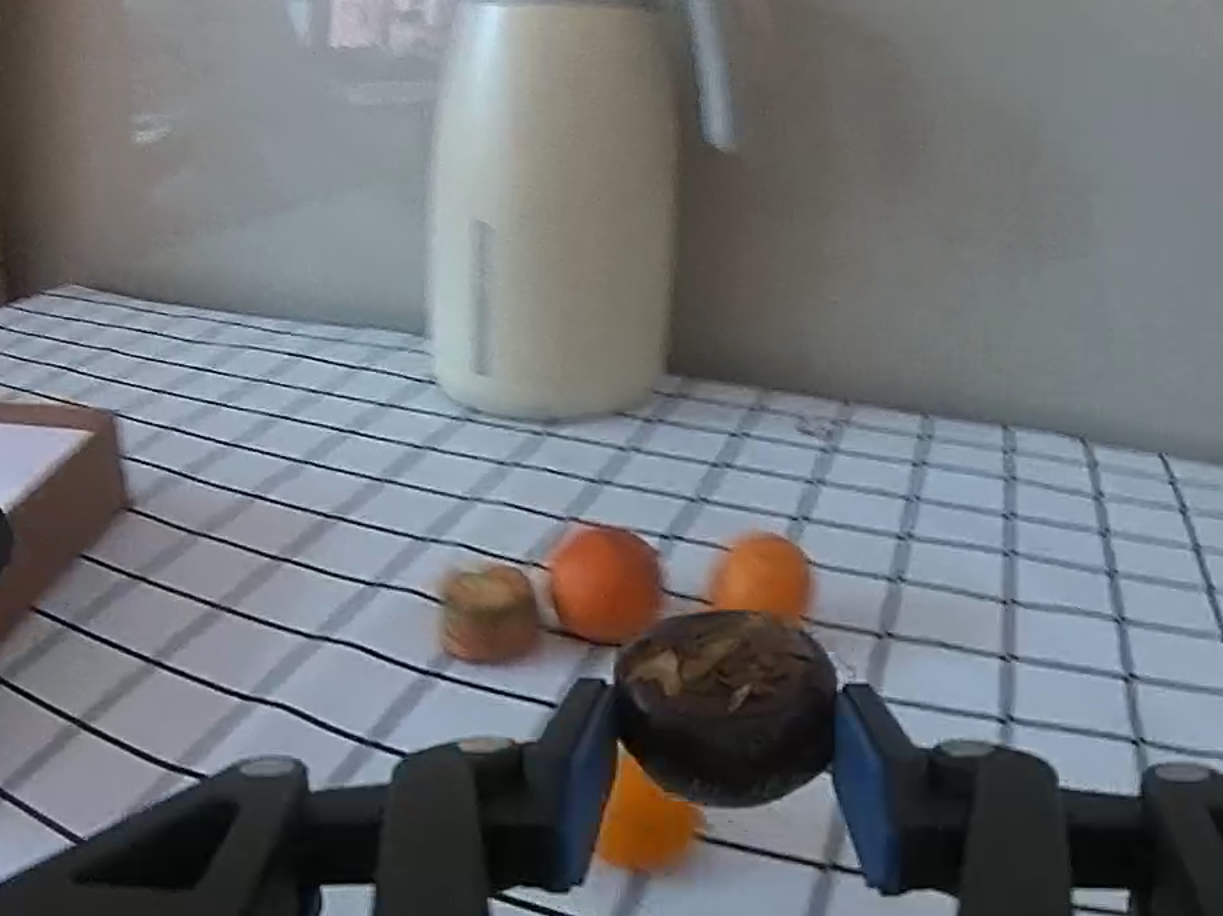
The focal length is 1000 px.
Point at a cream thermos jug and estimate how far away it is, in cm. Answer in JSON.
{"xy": [552, 168], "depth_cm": 46.7}
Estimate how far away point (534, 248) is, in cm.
47.8
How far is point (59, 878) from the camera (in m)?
0.060
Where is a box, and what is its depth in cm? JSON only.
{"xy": [79, 487], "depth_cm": 35.0}
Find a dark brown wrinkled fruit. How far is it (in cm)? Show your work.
Location: (723, 698)
Edge pixels: (726, 611), (726, 806)
Size in the image = 806 − 611 = 195 px
Physical size ≈ 2.8 cm
Depth = focal length × physical size / size in the image = 1000 × 2.8 / 195 = 14.4 cm
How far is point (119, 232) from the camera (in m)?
0.696
